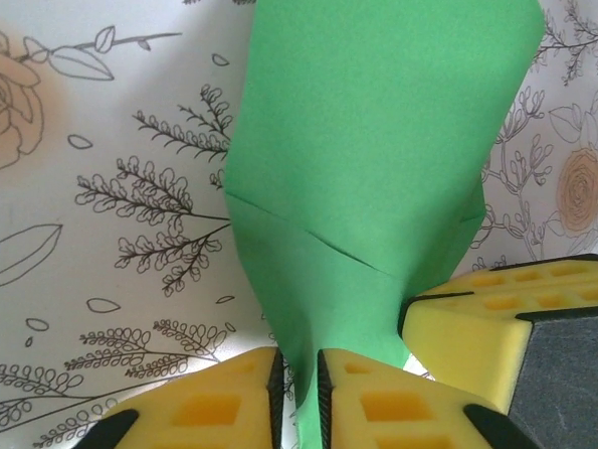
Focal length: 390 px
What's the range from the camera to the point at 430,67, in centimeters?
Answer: 11.6 cm.
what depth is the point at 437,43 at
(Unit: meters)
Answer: 0.115 m.
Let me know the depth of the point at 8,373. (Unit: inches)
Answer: 3.2 in.
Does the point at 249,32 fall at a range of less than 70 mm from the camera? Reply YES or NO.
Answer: NO.
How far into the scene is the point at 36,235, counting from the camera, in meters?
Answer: 0.082 m.
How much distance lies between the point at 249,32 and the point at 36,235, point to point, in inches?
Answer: 2.7 in.
